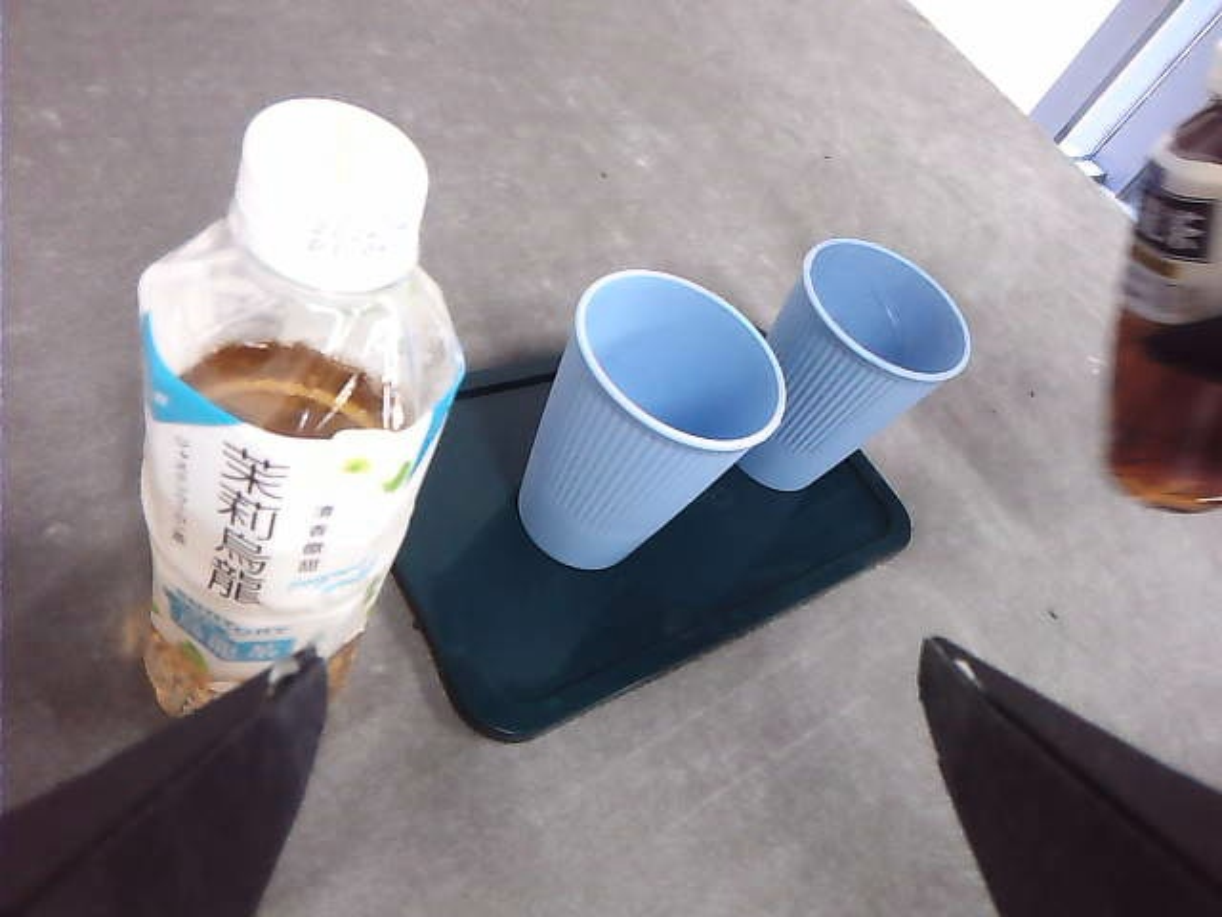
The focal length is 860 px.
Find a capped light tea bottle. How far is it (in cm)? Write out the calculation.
Location: (289, 423)
Edges: (145, 407), (448, 404)
Size in the image = √((448 - 145)² + (407 - 404)²) = 303 px
Real size ≈ 5.8 cm
Distance from the camera = focal length · real size / size in the image = 860 · 5.8 / 303 = 16.5 cm
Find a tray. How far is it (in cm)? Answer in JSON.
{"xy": [575, 652], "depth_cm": 34.6}
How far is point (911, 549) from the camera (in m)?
0.464
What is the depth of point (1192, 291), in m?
0.277
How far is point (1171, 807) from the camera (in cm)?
7.8
